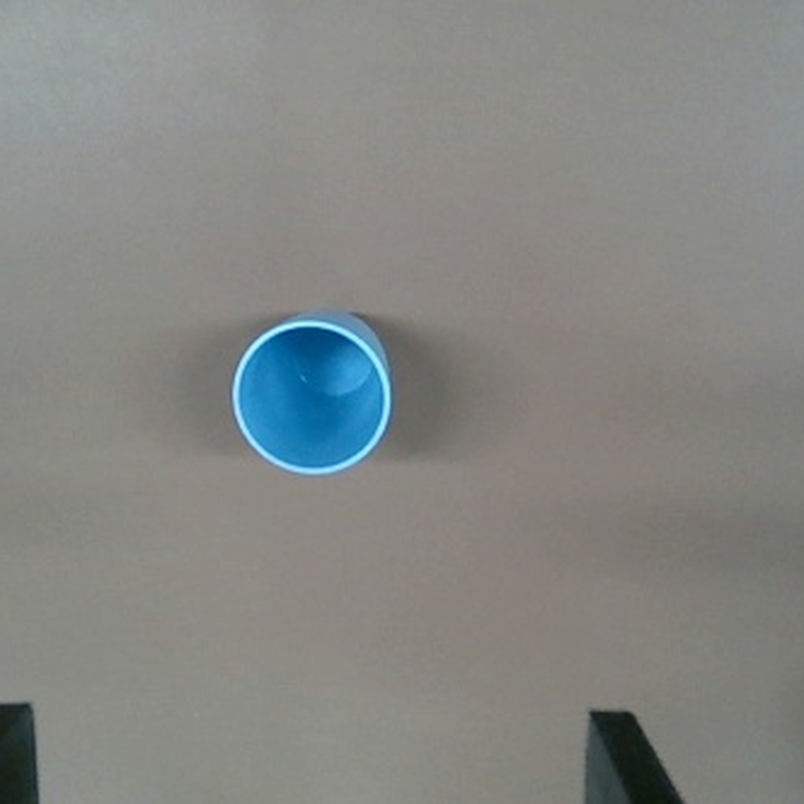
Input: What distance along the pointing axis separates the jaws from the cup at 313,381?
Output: about 0.413 m
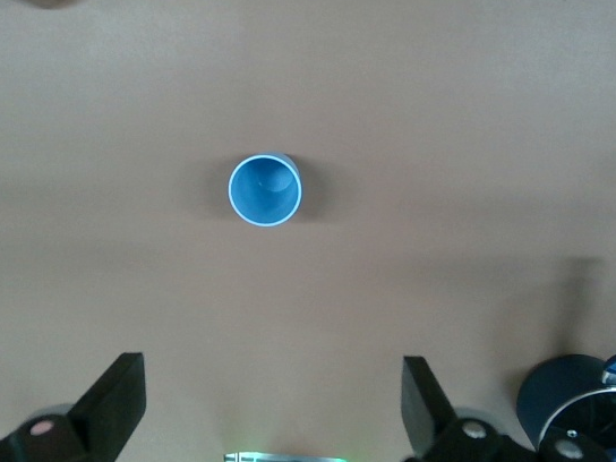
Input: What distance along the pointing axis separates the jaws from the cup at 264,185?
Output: about 0.420 m
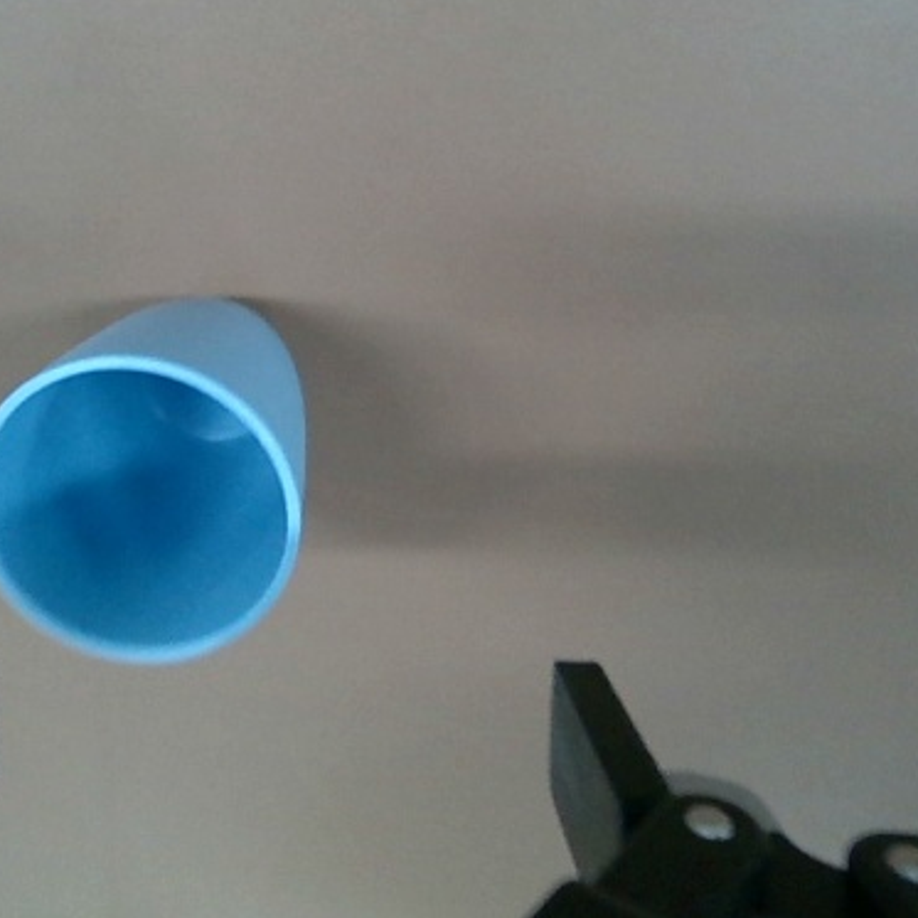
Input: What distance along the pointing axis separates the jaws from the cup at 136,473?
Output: about 0.137 m
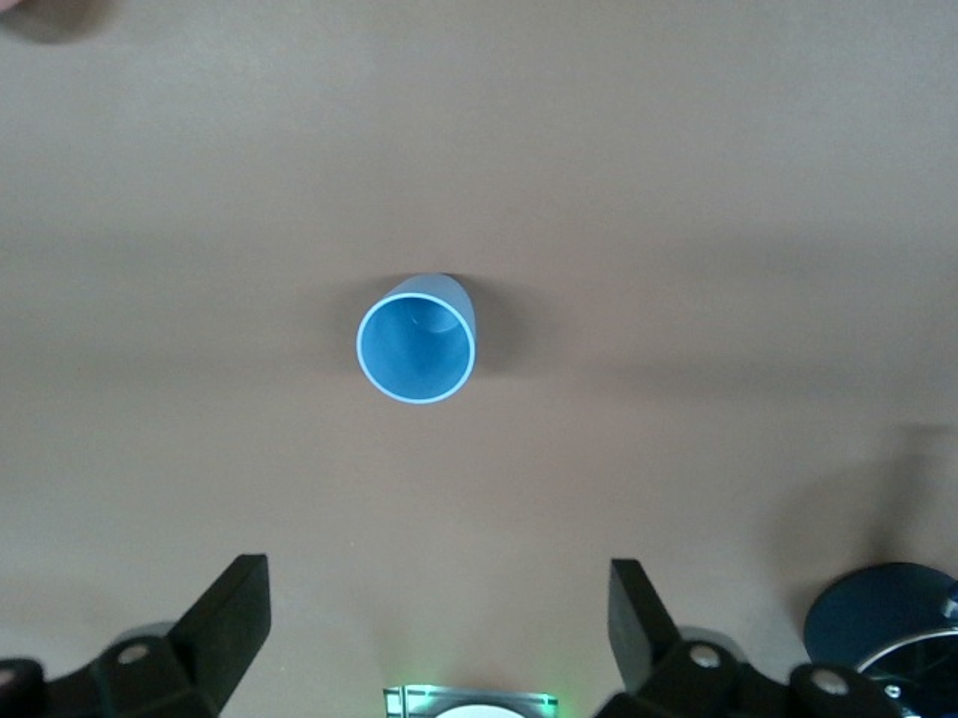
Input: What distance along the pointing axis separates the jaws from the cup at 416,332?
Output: about 0.326 m
